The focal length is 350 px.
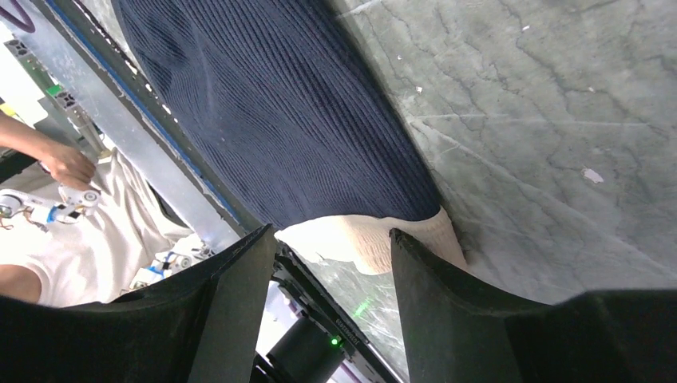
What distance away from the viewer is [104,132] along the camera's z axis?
2.207 feet

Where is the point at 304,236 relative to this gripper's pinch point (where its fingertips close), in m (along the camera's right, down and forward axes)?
(-0.017, 0.008, 0.049)

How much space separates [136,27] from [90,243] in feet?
3.298

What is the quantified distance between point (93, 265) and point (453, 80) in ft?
3.690

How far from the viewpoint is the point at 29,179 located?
0.854 meters

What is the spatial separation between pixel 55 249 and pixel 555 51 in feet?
3.715

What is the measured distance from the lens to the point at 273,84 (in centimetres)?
12.4

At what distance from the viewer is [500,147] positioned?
0.303 feet

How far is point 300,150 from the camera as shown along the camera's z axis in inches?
5.67

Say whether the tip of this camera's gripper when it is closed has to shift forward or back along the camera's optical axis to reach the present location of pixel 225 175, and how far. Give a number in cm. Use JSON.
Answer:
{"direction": "forward", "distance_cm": 6.3}

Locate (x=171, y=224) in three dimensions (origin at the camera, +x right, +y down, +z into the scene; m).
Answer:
(-0.517, 0.103, 1.029)

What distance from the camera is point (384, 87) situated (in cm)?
10.7

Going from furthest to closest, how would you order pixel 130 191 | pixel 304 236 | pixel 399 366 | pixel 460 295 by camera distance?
pixel 130 191, pixel 399 366, pixel 304 236, pixel 460 295

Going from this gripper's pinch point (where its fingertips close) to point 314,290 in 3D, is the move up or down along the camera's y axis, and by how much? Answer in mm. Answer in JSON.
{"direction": "down", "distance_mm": 78}

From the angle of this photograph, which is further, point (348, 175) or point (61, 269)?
point (61, 269)

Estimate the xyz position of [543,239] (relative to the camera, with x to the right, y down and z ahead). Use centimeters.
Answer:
(6.0, 1.5, 10.3)

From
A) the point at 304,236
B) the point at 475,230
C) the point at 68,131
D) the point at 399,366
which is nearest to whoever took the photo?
the point at 475,230

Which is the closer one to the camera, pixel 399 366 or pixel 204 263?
pixel 204 263

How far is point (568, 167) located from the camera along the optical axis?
83 mm

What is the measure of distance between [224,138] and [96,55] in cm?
23.7

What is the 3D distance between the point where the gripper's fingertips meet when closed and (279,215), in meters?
0.062

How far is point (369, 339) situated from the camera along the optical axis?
1.064ft

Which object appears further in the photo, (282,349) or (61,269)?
(61,269)

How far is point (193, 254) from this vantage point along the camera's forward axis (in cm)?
100.2

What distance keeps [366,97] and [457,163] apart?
0.115ft

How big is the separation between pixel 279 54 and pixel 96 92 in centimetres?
45.5

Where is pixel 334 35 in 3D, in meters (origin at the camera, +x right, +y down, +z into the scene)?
(-0.003, -0.046, 0.103)
